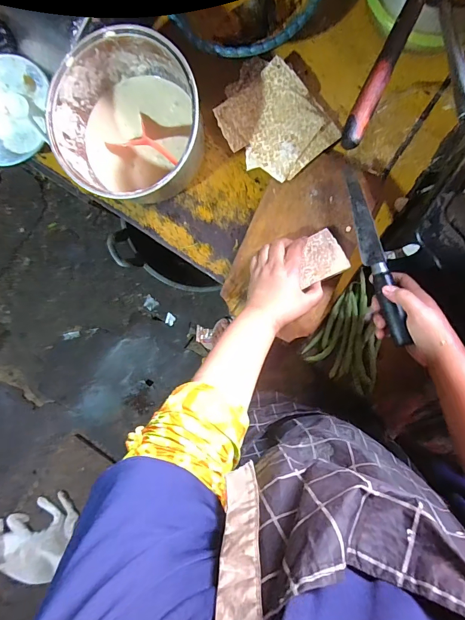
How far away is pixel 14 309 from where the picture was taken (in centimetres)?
130.5

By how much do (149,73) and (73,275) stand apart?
0.881 meters

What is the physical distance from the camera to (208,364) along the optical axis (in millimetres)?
406

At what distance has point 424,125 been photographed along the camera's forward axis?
1.704 ft

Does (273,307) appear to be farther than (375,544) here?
Yes

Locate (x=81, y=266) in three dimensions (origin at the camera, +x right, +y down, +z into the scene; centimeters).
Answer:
(-52.2, -15.0, 123.9)

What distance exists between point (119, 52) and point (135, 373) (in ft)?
3.219

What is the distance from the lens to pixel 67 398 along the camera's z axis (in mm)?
1250

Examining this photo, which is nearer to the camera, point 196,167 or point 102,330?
point 196,167

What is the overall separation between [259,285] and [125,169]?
0.279 meters

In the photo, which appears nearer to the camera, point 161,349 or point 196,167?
point 196,167

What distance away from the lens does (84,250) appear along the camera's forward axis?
3.998 feet

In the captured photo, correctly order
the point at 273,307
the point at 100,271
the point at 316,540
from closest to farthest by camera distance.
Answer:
the point at 316,540 → the point at 273,307 → the point at 100,271

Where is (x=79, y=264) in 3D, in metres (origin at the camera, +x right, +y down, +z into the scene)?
(-0.528, -0.158, 1.239)

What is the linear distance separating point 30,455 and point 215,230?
125.3 centimetres

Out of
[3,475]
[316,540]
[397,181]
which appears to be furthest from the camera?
[3,475]

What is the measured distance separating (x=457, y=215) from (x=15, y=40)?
660 millimetres

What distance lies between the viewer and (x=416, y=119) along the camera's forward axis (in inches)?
20.35

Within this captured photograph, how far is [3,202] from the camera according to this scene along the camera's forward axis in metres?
1.268

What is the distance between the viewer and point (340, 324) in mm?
561

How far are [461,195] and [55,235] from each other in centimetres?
120.5

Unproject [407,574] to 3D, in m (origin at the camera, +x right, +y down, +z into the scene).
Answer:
(0.102, 0.155, 0.209)

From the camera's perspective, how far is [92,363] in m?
1.243
